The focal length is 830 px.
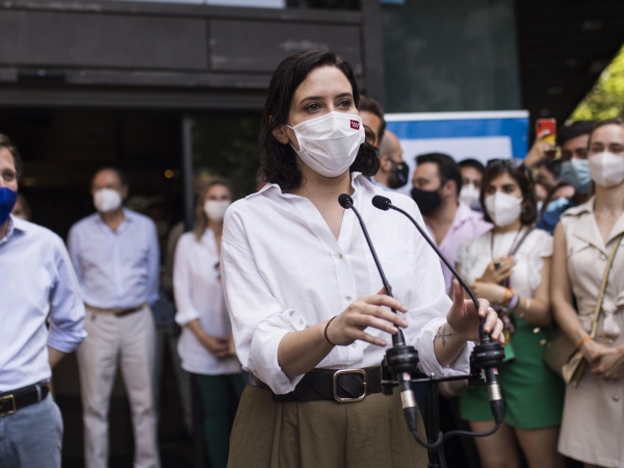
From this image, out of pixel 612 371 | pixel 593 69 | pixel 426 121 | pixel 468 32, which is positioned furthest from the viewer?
pixel 593 69

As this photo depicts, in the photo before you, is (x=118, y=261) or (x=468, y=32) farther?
(x=468, y=32)

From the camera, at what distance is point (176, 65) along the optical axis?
270 inches

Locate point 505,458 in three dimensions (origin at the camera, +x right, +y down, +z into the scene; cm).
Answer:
(108, 124, 460)

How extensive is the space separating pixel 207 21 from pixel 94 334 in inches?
109

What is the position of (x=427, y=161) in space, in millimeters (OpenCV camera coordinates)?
(749, -467, 5352)

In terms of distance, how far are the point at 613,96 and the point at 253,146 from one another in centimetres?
1436

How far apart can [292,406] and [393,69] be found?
6047 millimetres

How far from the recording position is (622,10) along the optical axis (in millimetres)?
11334

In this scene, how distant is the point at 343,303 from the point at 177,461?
5552 millimetres

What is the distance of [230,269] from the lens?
251 centimetres

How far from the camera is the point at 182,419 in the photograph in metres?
9.09

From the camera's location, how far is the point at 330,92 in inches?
102

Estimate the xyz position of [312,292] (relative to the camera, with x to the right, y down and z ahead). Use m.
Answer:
(0.00, 0.17, 2.45)

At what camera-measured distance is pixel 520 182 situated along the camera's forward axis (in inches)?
194

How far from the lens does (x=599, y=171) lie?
4500 mm

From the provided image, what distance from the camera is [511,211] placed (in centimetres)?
484

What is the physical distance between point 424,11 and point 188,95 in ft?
8.88

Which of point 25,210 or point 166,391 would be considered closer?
point 25,210

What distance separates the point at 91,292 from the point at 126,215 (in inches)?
31.7

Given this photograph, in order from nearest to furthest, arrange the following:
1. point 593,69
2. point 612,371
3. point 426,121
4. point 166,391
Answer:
point 612,371
point 426,121
point 166,391
point 593,69

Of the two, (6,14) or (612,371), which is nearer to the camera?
(612,371)

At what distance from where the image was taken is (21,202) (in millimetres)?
7101
